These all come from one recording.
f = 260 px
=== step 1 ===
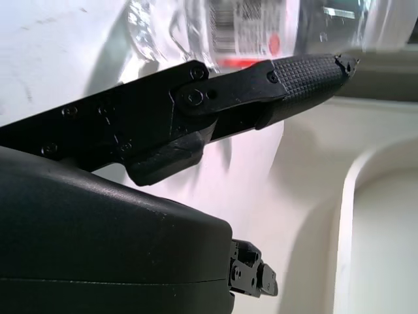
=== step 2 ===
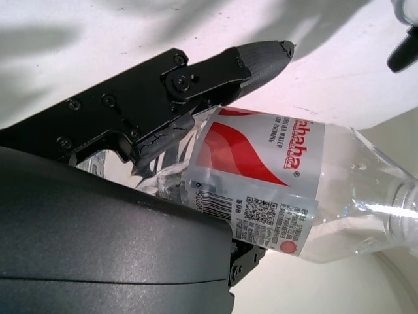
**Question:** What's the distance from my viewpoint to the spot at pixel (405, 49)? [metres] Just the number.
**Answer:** 0.232

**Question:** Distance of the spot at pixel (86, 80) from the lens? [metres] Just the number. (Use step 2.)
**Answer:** 0.265

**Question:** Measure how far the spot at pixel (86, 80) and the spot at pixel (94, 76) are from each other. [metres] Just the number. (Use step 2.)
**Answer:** 0.010

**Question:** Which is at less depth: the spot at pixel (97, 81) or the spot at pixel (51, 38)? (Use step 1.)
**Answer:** spot at pixel (51, 38)

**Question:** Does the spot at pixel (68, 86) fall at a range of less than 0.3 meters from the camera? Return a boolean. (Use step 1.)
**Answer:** true

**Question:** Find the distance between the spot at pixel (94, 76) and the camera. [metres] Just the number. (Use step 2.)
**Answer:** 0.263

